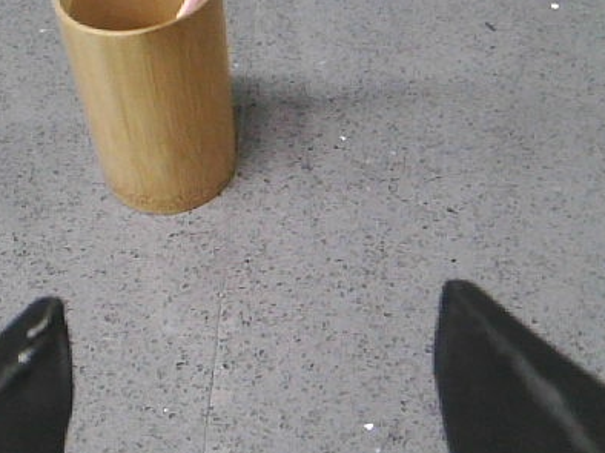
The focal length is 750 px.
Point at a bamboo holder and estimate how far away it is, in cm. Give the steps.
Location: (148, 68)
Edge pixels: (81, 93), (227, 57)
Apparent size = sqrt((227 - 81)**2 + (93 - 57)**2) = 150 px
Real size ~ 7.4 cm
Depth = focal length * real size / apparent size = 750 * 7.4 / 150 = 37.0 cm
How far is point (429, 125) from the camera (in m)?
0.470
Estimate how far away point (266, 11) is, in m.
0.562
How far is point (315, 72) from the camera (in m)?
0.510
